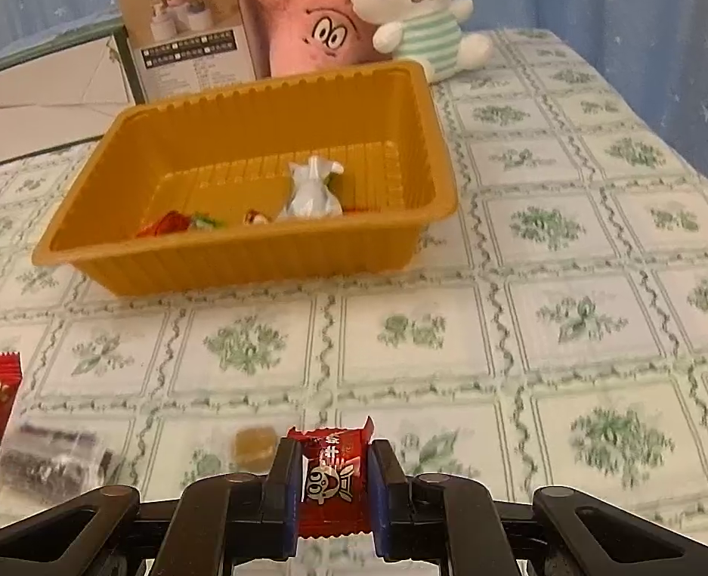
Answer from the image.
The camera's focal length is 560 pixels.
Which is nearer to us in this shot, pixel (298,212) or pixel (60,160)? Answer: Measured from the camera, the closer of pixel (298,212) and pixel (60,160) is pixel (298,212).
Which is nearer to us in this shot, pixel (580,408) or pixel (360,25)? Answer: Measured from the camera, the closer of pixel (580,408) and pixel (360,25) is pixel (580,408).
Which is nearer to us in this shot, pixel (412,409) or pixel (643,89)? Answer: Measured from the camera, the closer of pixel (412,409) and pixel (643,89) is pixel (412,409).
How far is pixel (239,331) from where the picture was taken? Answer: The distance between the lens and pixel (239,331) is 34.0 cm.
